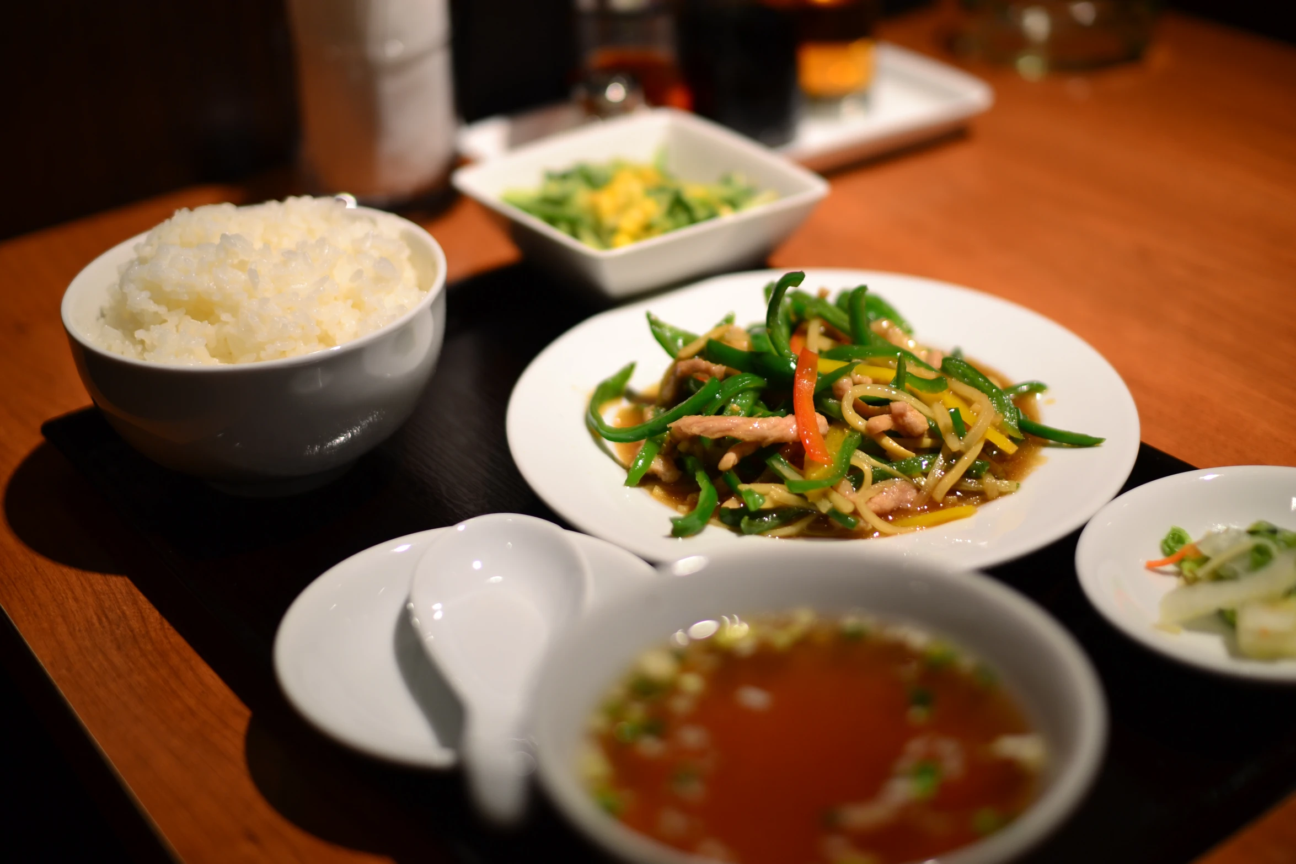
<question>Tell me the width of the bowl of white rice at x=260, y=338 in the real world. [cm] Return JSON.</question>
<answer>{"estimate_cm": 12.2}</answer>
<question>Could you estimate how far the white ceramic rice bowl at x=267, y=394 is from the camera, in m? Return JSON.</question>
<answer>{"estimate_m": 0.512}</answer>
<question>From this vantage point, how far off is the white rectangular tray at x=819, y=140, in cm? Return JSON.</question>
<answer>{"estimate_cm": 83.0}</answer>
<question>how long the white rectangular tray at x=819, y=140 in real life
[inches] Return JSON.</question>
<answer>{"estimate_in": 11.2}</answer>
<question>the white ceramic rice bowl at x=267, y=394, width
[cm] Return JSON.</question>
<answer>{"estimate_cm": 11.0}</answer>
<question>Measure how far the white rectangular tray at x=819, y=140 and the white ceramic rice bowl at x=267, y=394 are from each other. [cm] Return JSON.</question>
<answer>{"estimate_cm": 40.5}</answer>
